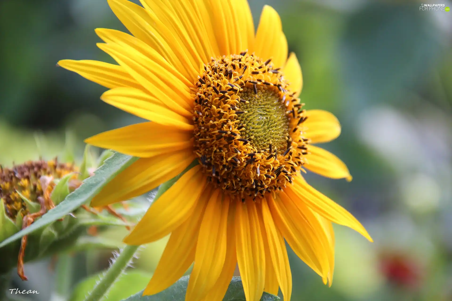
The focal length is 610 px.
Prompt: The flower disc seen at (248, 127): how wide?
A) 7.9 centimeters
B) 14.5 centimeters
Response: A)

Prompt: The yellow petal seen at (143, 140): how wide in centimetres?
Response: 1.6 centimeters

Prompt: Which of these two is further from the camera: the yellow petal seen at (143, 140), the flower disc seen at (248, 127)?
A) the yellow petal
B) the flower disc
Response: B)

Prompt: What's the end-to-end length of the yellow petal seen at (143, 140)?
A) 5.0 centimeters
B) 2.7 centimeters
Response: A)

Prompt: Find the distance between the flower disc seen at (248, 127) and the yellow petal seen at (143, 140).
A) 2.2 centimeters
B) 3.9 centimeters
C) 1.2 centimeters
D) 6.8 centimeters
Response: D)

